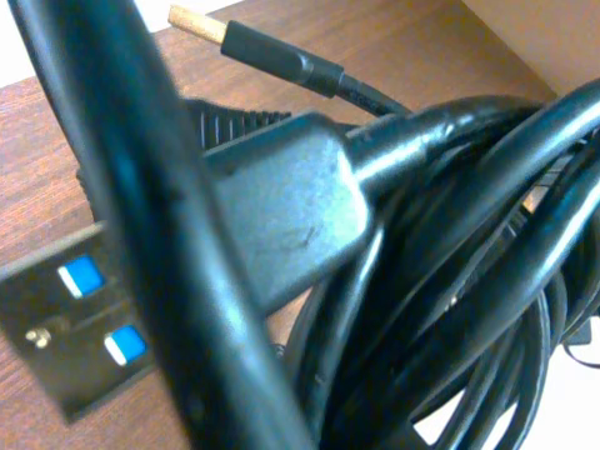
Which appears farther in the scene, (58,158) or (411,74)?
(411,74)

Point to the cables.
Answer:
[463,251]

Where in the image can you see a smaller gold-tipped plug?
[210, 31]

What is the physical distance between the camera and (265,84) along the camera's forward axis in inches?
20.18

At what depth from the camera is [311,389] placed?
0.243 feet

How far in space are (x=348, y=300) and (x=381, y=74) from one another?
57.7 centimetres

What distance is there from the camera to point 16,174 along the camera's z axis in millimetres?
382

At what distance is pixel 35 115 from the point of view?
409 mm

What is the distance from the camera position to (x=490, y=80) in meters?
0.67

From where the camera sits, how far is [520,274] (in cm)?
6.9

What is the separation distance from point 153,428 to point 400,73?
21.50 inches

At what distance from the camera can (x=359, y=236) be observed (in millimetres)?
62

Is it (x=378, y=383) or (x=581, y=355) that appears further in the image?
(x=581, y=355)

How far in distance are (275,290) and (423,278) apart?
0.03m

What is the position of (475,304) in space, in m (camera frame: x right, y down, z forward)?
(0.031, 0.014, 0.069)

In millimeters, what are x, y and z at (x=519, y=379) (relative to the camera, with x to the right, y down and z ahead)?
(66, 46, 117)

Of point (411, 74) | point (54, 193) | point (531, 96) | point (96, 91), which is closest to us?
point (96, 91)

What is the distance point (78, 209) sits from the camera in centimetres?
38.5

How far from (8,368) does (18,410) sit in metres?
0.03
